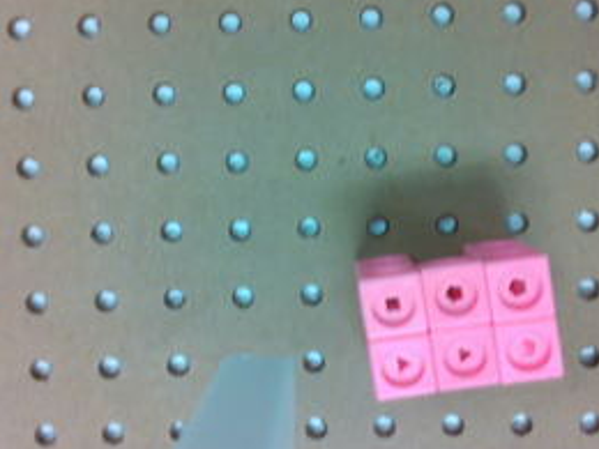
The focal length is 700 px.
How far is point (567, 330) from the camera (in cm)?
25.9
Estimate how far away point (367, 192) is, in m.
0.256
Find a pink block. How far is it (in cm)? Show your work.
Location: (402, 364)
Opposite edges: (398, 338), (406, 397)
Size in the image = √((406 - 398)² + (397 - 338)²) = 60 px
Real size ≈ 1.9 cm
Depth = focal length · real size / size in the image = 700 · 1.9 / 60 = 22.2 cm
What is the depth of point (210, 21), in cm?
25.4
